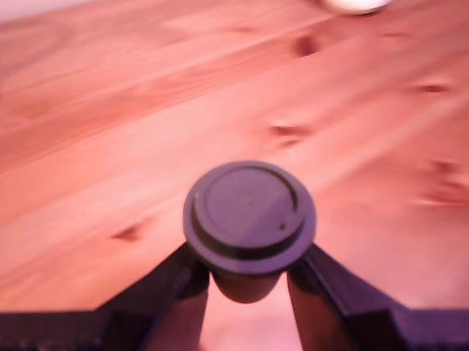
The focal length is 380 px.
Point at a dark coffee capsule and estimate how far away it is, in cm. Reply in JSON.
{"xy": [249, 221], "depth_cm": 8.7}
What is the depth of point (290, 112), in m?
0.332
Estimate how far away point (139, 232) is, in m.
0.244
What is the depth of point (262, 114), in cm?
32.9
